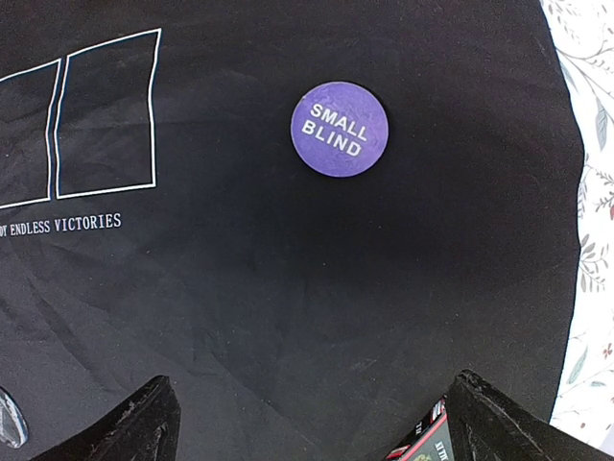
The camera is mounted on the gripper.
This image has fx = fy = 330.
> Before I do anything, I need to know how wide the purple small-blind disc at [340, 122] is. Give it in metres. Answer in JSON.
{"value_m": 0.047}
